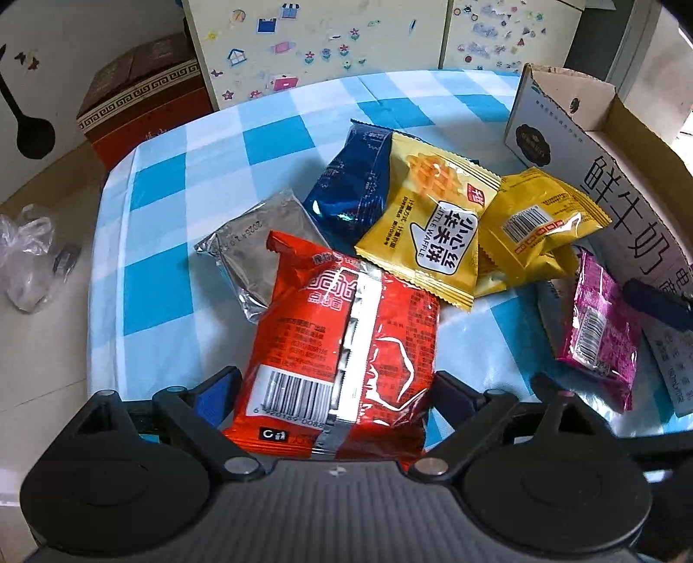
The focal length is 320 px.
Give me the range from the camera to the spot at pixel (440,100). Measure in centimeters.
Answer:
27.0 centimeters
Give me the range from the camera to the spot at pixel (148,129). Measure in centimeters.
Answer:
39.3 centimeters
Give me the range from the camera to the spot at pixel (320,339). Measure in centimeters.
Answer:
12.4 centimeters
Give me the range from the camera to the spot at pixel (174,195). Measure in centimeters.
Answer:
22.4 centimeters
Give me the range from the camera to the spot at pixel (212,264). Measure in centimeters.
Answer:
19.3 centimeters
